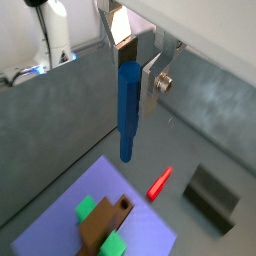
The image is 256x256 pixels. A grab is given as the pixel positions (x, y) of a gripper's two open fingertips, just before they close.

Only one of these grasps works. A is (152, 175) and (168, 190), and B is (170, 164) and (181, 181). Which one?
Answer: A

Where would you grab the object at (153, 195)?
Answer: [[154, 176], [166, 189]]

